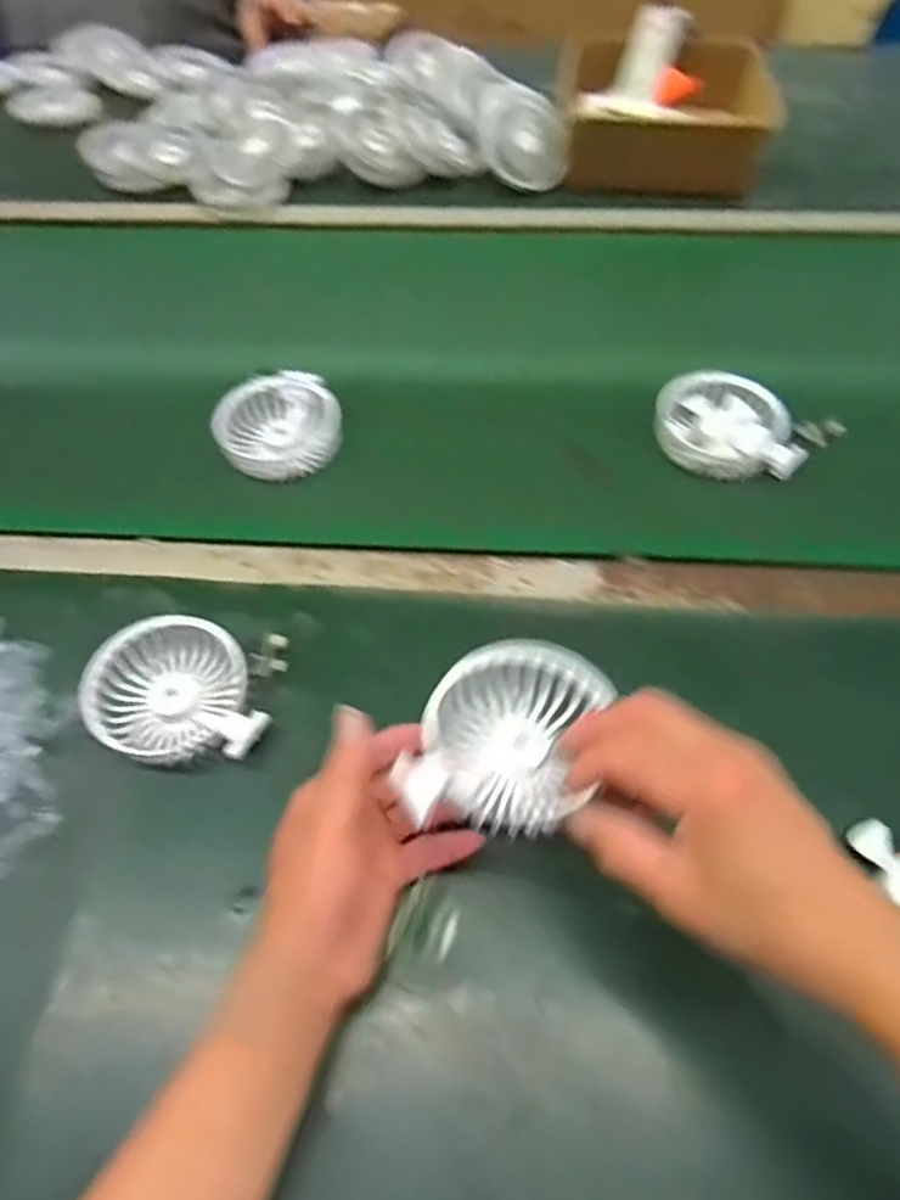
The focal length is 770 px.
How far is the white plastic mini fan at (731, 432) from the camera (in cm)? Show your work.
Opposite edges: (653, 425), (792, 425)
Physical size ~ 10.6 cm
Apparent size = 792 - 653 = 139 px
Distance = focal length * physical size / apparent size = 770 * 10.6 / 139 = 58.7 cm
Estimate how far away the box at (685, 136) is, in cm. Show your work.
Opposite edges: (571, 119), (784, 117)
Physical size ~ 22.4 cm
Apparent size = sqrt((784 - 571)**2 + (119 - 117)**2) = 213 px
Distance = focal length * physical size / apparent size = 770 * 22.4 / 213 = 81.0 cm
